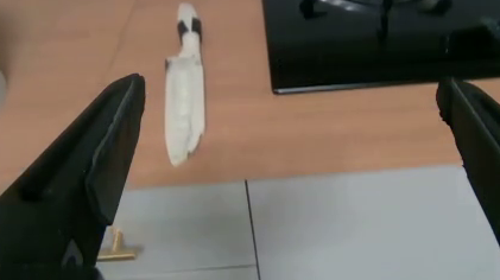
Query: Teleop here, how wide is the knife so I can set the jaws? (Unit: millimetres) A rough figure will do. Leave out the unit.
Result: 42
Query: distance from camera to the knife? (Unit: millimetres) A rough figure will do. Leave out the unit.
Result: 434
